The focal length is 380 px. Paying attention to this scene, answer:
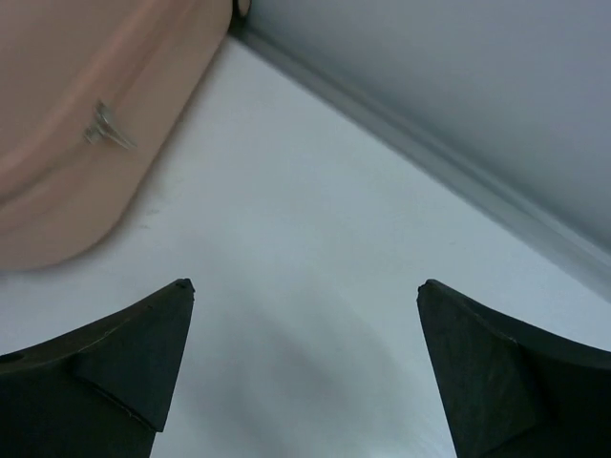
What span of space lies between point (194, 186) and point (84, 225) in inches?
4.00

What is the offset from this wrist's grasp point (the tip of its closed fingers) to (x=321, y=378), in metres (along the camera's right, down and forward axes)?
(0.009, 0.082, 0.120)

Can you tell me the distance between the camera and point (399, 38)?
375mm

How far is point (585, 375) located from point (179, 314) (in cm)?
11.6

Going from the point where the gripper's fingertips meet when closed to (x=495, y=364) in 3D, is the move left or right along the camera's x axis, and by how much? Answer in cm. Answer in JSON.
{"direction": "right", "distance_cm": 4.7}

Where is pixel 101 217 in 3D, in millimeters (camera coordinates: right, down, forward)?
(-165, -13, 291)

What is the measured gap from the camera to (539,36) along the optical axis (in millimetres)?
280

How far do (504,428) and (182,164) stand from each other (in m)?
0.344

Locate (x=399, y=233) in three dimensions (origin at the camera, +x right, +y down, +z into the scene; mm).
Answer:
(75, 0, 323)

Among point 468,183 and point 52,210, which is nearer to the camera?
point 52,210

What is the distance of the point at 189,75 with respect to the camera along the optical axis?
0.361 m

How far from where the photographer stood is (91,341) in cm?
8.6

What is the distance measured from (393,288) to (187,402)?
17.5 cm

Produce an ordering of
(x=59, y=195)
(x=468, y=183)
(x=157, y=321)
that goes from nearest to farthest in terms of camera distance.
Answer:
(x=157, y=321), (x=59, y=195), (x=468, y=183)

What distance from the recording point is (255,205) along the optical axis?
340 mm

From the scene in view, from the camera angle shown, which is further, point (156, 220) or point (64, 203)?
point (156, 220)

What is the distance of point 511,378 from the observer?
0.082 meters

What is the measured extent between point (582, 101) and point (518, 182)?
0.269 feet

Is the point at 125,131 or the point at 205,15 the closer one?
the point at 125,131

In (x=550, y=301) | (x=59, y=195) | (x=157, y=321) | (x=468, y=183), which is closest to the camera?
(x=157, y=321)

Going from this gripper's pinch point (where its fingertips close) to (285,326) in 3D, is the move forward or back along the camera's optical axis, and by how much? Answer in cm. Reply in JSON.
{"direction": "forward", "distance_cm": 13.9}

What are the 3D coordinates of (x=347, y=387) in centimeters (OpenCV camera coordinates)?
(2.4, 10.9, 26.5)

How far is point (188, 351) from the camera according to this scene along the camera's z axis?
0.921 ft

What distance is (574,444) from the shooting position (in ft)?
0.215

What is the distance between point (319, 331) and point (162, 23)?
259 millimetres

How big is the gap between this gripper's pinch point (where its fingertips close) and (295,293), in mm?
154

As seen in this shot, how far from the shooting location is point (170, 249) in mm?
321
